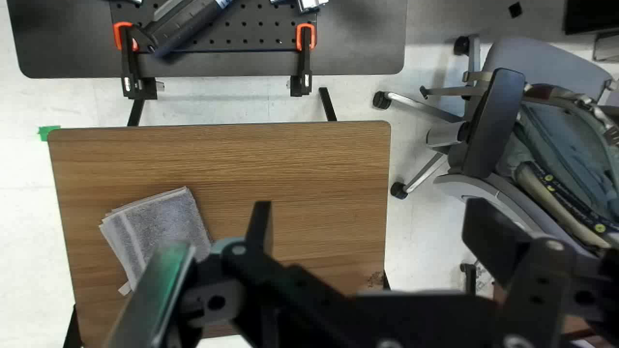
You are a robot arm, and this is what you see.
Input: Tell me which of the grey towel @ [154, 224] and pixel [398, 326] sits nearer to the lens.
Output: pixel [398, 326]
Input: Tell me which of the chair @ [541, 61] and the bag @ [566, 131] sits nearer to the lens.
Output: bag
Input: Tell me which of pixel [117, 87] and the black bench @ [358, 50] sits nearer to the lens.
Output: black bench @ [358, 50]
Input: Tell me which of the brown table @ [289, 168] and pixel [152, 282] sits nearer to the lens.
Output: pixel [152, 282]
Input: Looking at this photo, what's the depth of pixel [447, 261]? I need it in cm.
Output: 158.6
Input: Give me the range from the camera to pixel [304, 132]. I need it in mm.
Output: 672
